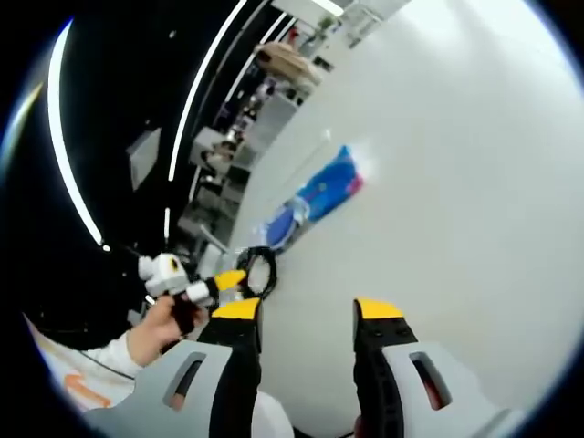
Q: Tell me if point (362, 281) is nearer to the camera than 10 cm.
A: no
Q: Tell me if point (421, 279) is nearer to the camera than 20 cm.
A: yes
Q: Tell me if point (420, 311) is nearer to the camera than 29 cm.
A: yes
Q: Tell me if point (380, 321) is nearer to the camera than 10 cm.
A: yes
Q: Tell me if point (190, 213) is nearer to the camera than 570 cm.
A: yes
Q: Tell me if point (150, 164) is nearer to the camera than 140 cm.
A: no
